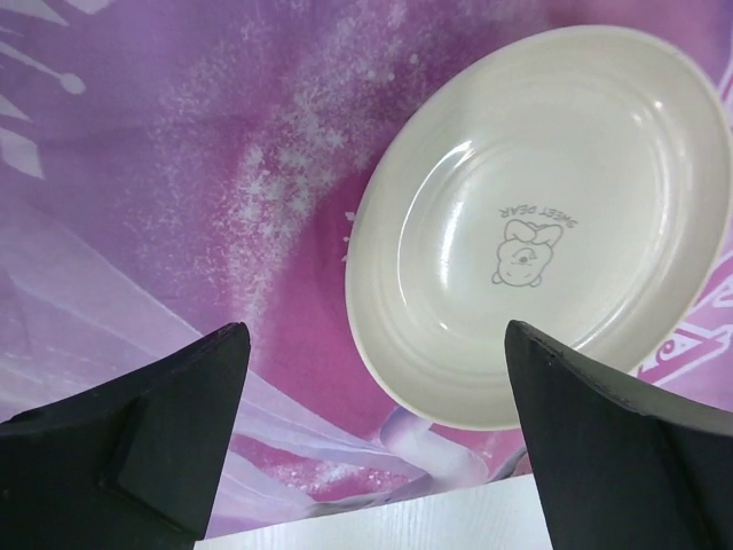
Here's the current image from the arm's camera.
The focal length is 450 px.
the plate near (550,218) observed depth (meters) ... 0.222
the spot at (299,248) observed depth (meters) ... 0.200
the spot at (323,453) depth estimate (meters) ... 0.251
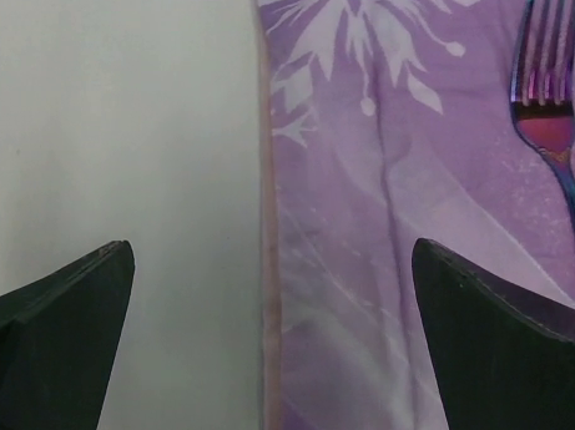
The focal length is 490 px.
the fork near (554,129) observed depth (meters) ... 0.195
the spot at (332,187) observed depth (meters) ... 0.179
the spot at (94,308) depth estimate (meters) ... 0.119
